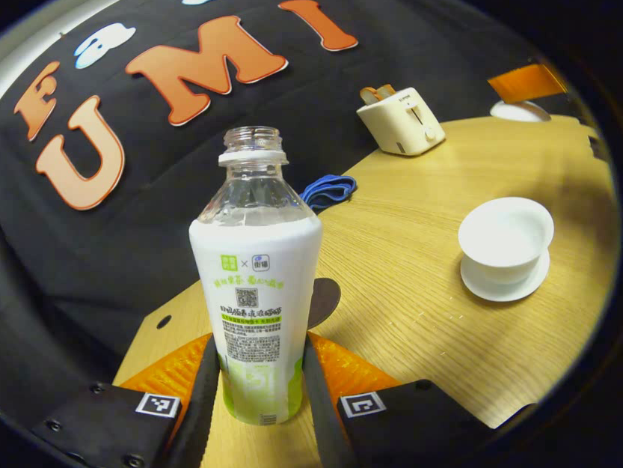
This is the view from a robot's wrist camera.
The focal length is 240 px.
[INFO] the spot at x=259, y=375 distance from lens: 99 millimeters
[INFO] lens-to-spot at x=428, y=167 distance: 414 millimeters
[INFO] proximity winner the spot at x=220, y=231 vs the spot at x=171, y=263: The spot at x=220, y=231
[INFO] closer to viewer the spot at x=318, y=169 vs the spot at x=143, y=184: The spot at x=143, y=184
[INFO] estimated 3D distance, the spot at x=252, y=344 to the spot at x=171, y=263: 569 millimeters
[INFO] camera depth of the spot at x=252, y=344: 93 millimeters
